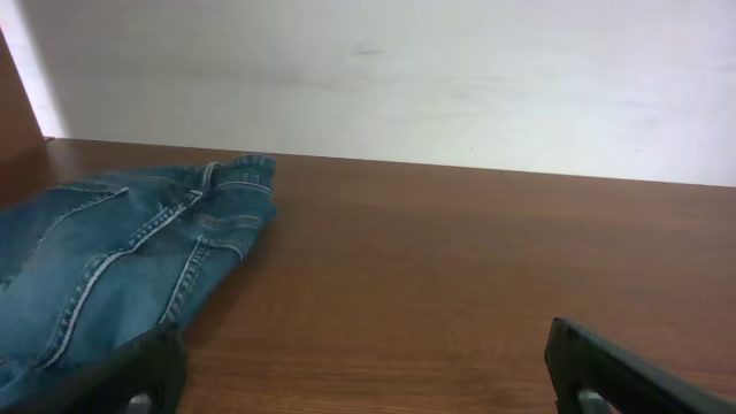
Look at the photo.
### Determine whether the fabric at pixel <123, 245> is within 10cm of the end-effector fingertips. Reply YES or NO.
NO

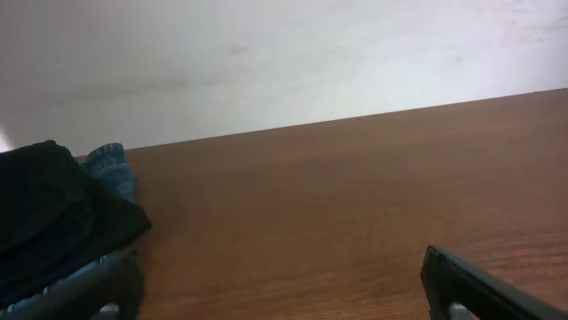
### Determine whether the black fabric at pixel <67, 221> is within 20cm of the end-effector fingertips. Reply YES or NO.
NO

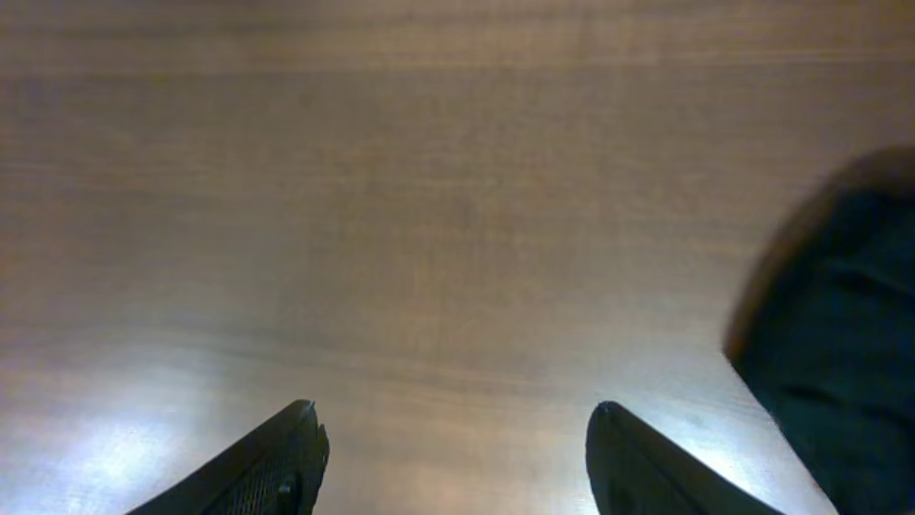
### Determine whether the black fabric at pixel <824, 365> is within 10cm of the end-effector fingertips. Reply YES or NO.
NO

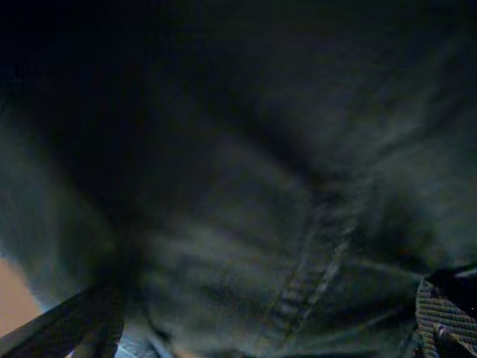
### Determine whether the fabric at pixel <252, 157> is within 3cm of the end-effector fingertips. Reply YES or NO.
NO

